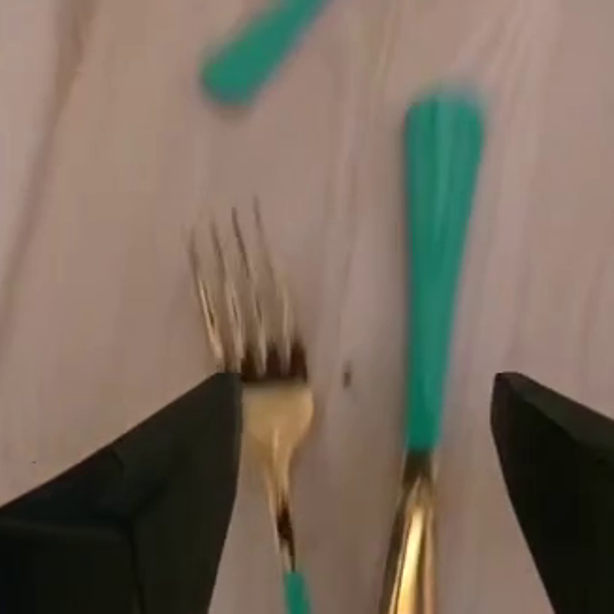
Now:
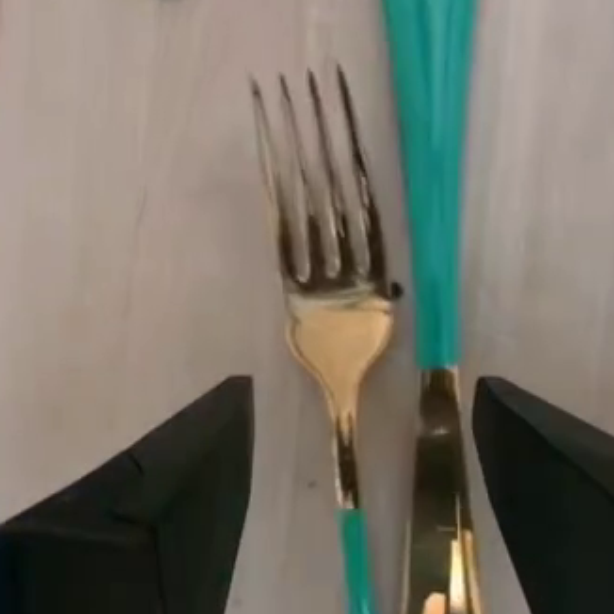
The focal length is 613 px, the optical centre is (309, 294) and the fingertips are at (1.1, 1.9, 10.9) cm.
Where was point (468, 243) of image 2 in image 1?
[460, 345]
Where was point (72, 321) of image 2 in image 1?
[105, 378]
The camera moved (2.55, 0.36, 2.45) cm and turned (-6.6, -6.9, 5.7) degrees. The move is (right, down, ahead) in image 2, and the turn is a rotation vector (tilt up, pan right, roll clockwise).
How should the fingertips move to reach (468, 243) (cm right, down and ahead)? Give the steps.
In image 1: (460, 345)
Lens distortion: small
With the camera's turn undone = (460, 345) rotated by (6.6, 6.9, -5.7) degrees = (542, 255)
Parallax in x = 542 - 468 = 74 px
Pixels from centre = 542 - 309 = 233 px
Depth = (focal length * move right - pixels from centre * move ahead) / parallax = (613 * 2.55 - 233 * 2.45) / 74 = (1563.15 - 570.85) / 74 = 992.3 / 74 = 13.4 cm
Right of the camera = (x - centre x) * depth / focal length = (468 - 309) * 13.4 / 613 = 3.5 cm
Down from the camera = (y - centre y) * depth / focal length = (243 - 294) * 13.4 / 613 = -1.1 cm
Offset = (right, down, depth) - fingertips = (3.5, -1.1, 13.4) - (1.1, 1.9, 10.9) = (2.4, -3.0, 2.5) cm
Between the fingers? no
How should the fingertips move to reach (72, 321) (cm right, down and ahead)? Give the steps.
In image 1: (105, 378)
Lens distortion: small
With the camera's turn undone = (105, 378) rotated by (6.6, 6.9, -5.7) degrees = (191, 321)
Parallax in x = 191 - 72 = 119 px
Pixels from centre = 191 - 309 = -118 px
Depth = (focal length * move right - pixels from centre * move ahead) / parallax = (613 * 2.55 - (-118) * 2.45) / 119 = (1563.15 - (-289.1)) / 119 = 1852.25 / 119 = 15.6 cm
Right of the camera = (x - centre x) * depth / focal length = (72 - 309) * 15.6 / 613 = -6.0 cm
Down from the camera = (y - centre y) * depth / focal length = (321 - 294) * 15.6 / 613 = 0.7 cm
Offset = (right, down, depth) - fingertips = (-6.0, 0.7, 15.6) - (1.1, 1.9, 10.9) = (-7.1, -1.2, 4.7) cm
Between the fingers? no
